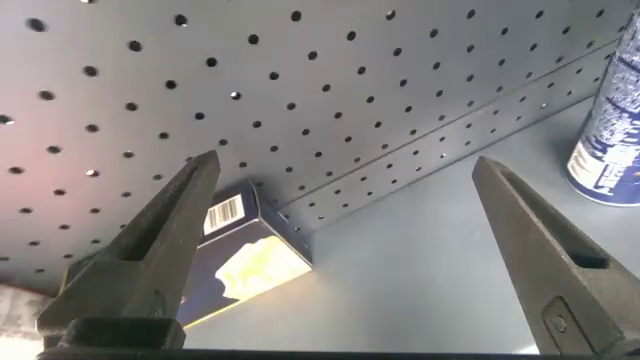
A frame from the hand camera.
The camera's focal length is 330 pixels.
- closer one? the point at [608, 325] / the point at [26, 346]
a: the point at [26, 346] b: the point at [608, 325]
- b
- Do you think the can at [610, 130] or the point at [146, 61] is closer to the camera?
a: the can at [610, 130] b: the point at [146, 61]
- b
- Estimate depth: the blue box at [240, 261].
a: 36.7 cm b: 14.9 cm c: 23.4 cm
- c
